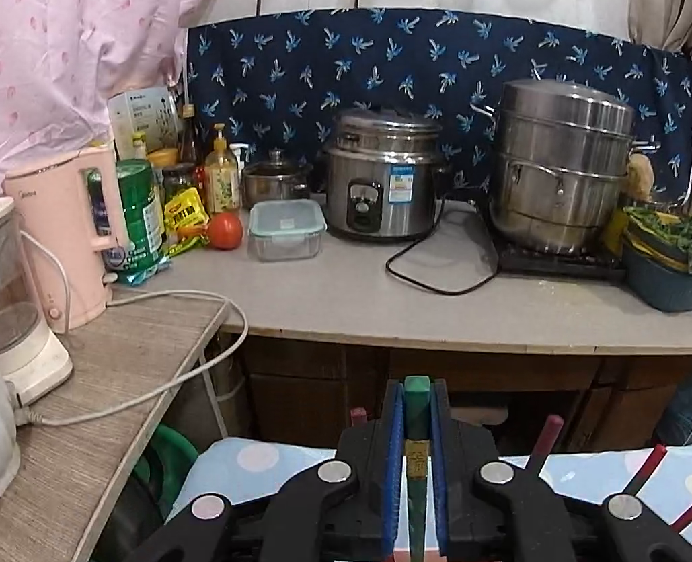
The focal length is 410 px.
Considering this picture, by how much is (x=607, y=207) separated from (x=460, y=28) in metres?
0.565

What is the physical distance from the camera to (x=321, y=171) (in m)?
1.090

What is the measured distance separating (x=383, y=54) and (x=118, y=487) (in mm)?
1012

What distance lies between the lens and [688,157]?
2.560 feet

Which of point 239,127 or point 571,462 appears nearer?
point 571,462

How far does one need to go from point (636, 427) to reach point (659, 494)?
58.0cm

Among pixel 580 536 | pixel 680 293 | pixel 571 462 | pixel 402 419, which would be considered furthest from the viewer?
pixel 680 293

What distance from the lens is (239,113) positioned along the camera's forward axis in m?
1.077

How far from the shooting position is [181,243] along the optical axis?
2.688 feet

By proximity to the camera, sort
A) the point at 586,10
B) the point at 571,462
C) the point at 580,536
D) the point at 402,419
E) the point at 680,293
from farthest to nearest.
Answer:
the point at 586,10
the point at 680,293
the point at 571,462
the point at 402,419
the point at 580,536

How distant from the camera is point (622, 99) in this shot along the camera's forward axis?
84.8 centimetres

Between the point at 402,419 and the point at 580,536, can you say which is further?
the point at 402,419

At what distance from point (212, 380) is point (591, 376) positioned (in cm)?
74.9

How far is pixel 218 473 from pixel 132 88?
913 mm

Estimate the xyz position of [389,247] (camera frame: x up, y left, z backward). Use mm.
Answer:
(69, -88, -846)

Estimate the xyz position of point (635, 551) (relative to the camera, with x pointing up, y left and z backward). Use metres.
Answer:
(-0.043, -0.042, -0.042)

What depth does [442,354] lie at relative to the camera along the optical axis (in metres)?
0.685

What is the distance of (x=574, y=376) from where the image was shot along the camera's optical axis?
0.714 m

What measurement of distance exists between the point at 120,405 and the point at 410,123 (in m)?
0.687

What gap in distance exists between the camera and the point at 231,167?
94.1 cm

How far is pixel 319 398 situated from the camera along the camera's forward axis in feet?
2.685

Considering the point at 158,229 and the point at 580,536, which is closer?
the point at 580,536

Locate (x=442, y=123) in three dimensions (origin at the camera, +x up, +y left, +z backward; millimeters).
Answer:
(408, -239, -990)
